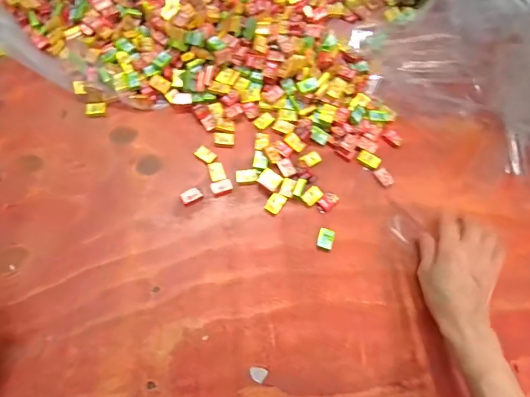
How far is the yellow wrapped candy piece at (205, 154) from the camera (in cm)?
44.1
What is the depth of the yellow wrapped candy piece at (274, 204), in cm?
42.5
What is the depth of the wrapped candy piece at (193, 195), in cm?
42.8
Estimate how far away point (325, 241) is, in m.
0.407
